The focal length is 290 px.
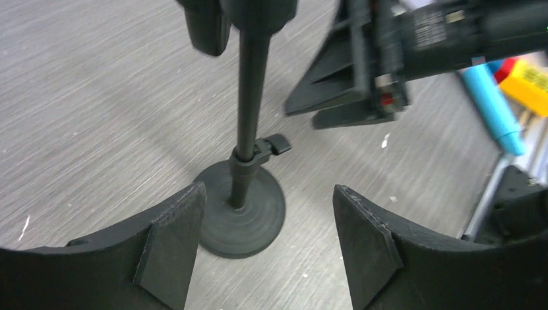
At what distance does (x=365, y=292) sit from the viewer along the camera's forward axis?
3.98 inches

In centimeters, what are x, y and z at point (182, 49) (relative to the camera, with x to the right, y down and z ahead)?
(-13.6, -15.6, 42.1)

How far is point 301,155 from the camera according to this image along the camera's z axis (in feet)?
1.24

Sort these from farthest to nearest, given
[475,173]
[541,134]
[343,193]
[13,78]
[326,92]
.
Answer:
[541,134]
[475,173]
[13,78]
[326,92]
[343,193]

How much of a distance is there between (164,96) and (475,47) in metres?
0.34

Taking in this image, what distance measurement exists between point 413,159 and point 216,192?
285 millimetres

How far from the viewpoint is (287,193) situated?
1.152ft

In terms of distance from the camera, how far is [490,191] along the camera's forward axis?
41.2 cm

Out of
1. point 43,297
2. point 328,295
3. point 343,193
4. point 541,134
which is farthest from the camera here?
point 541,134

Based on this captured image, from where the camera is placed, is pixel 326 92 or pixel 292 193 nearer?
pixel 326 92

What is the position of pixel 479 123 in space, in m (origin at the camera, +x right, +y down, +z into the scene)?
(0.343, -0.052, 0.473)

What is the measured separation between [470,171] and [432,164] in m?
0.06

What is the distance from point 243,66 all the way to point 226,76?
308 millimetres

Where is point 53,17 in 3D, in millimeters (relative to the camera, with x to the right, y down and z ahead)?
(-314, -196, 402)

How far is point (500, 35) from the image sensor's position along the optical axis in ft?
0.65

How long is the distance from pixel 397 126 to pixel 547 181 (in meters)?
0.25

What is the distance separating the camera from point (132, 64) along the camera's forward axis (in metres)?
0.39

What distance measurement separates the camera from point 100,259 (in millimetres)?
60

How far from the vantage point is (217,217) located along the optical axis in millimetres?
308

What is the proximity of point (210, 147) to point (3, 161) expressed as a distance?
0.22 metres

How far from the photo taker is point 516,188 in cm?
41.0

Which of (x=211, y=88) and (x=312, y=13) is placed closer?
(x=211, y=88)

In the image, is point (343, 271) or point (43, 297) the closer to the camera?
point (43, 297)
